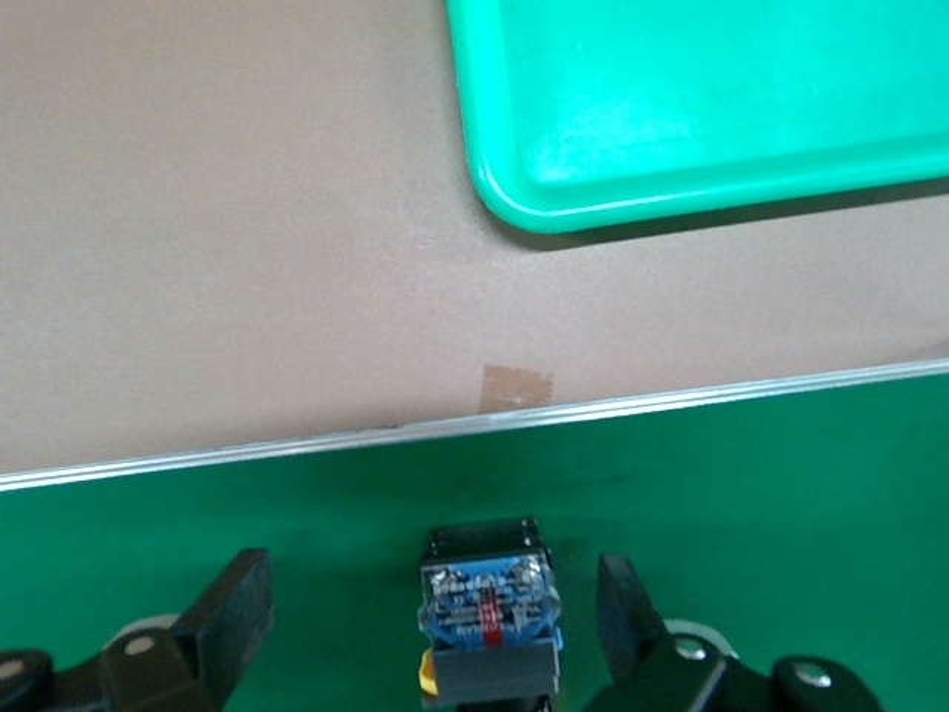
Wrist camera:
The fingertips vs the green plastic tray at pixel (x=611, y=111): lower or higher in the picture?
lower

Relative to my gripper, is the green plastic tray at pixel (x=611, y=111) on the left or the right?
right

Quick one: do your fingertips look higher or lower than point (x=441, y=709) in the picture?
higher

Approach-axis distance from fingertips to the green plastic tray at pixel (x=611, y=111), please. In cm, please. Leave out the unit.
8.8

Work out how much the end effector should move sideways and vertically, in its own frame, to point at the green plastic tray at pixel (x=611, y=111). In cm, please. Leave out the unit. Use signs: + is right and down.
6.6, -15.2

